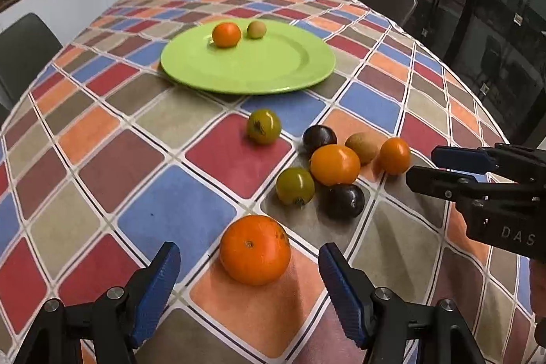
**Question:** If the camera fired its flash, would the small tan fruit at 256,29 catch more of that light than the big orange at 255,249?
(A) yes
(B) no
**Answer:** (B)

**Question:** If a point cloud filter discards everything beyond a cutoff distance, which of the big orange at 255,249 or the small tan fruit at 256,29 could survive while the other is cut?
(A) the big orange
(B) the small tan fruit
**Answer:** (A)

